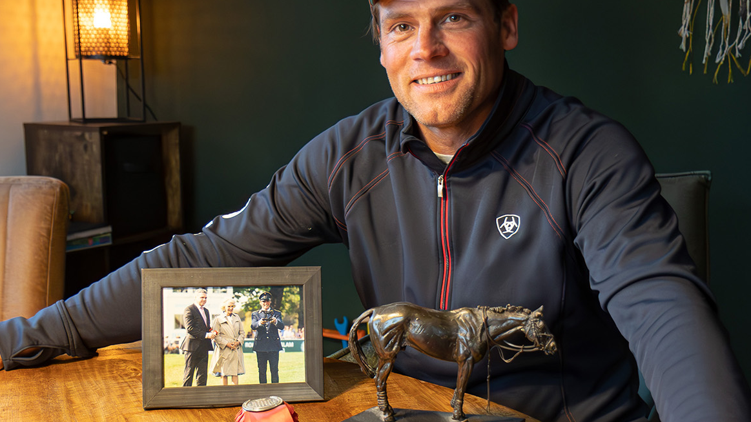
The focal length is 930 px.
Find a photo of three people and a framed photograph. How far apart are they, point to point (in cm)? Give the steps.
Photo of three people: at (232, 335), depth ≈ 106.5 cm
Framed photograph: at (230, 336), depth ≈ 106.5 cm
Gap across the image ≈ 0.2 cm
Depth gap = 106.5 - 106.5 = 0.0 cm
Straight-line distance = √(gap across the image² + depth gap²) = √(0.2² + 0.0²) = 0.2 cm
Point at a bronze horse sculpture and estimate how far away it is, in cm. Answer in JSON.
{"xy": [447, 341], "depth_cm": 96.8}
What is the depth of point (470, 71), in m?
1.237
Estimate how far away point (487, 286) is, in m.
1.214
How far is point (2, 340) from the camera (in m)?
1.161
